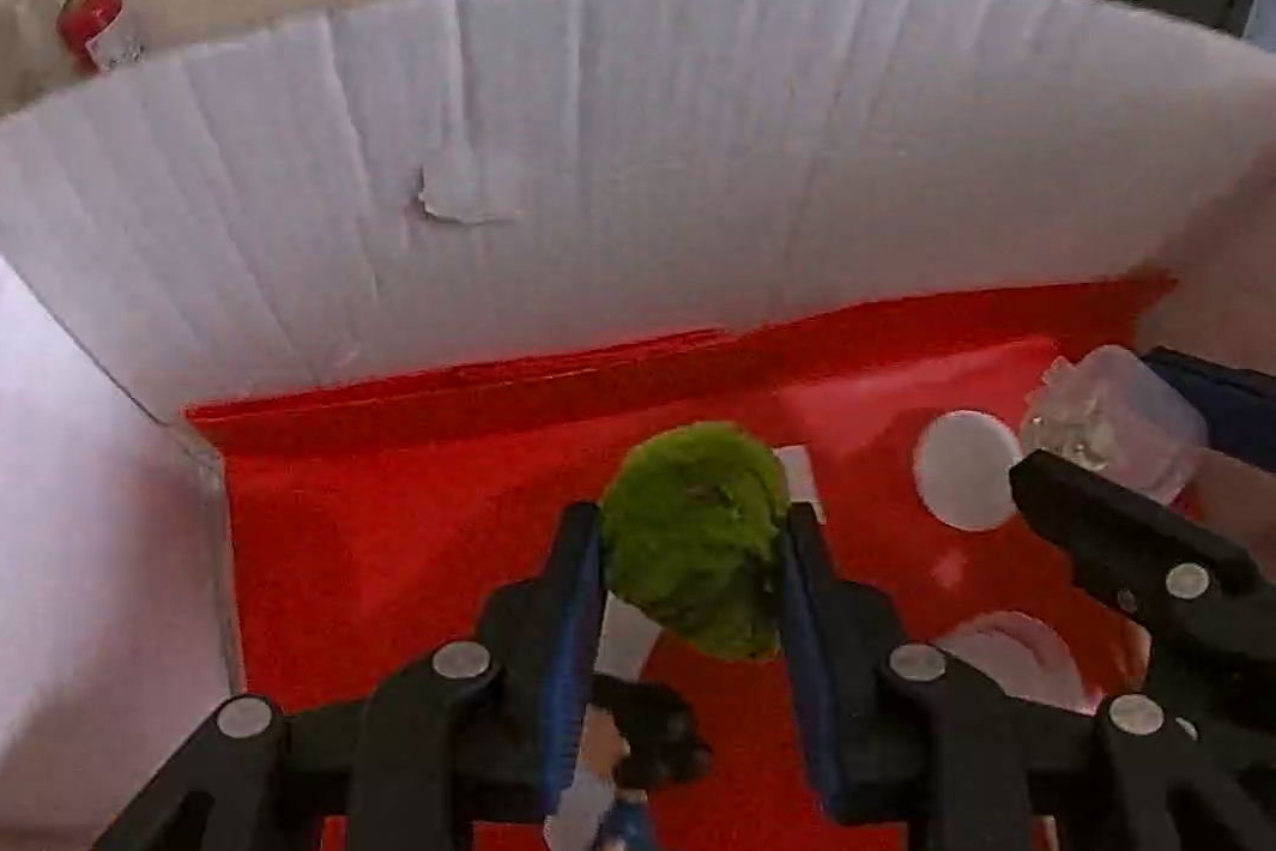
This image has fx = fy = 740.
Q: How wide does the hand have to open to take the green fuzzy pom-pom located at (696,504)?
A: Something like 2.6 cm.
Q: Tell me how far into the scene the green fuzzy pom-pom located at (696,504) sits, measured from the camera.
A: Around 10.7 cm.
